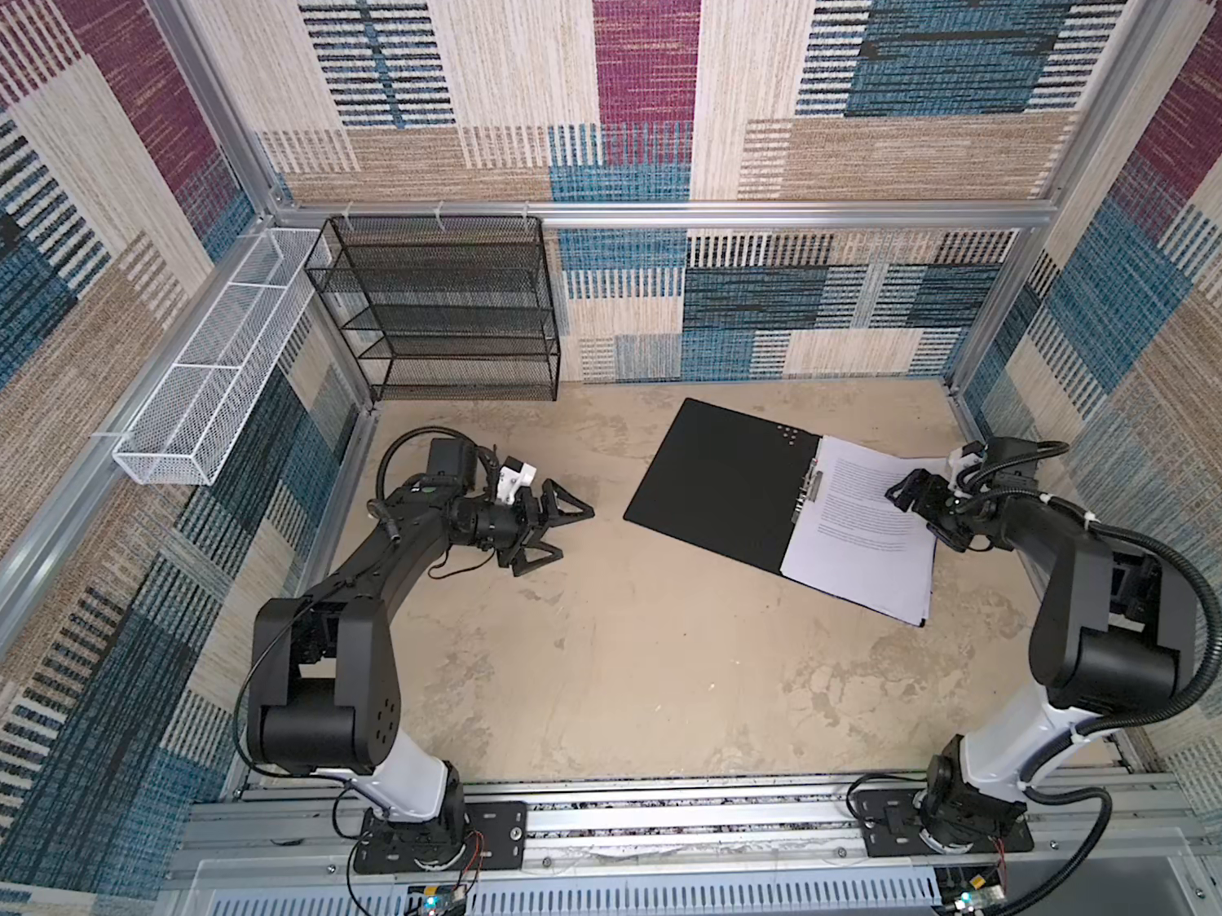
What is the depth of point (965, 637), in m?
0.907
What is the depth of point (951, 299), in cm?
113.3
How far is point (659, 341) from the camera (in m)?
1.198
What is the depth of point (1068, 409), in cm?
96.0
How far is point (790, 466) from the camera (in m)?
1.113
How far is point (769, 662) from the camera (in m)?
0.886
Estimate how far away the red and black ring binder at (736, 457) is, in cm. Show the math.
Actual span ~ 28.6 cm
Opposite edges: (660, 433), (811, 481)
Span in pixels = sqrt((811 - 660)**2 + (481 - 433)**2) = 158 px
Focal length ~ 620 px
Distance from the camera = focal length * actual span / span in pixels = 620 * 28.6 / 158 = 112.2 cm
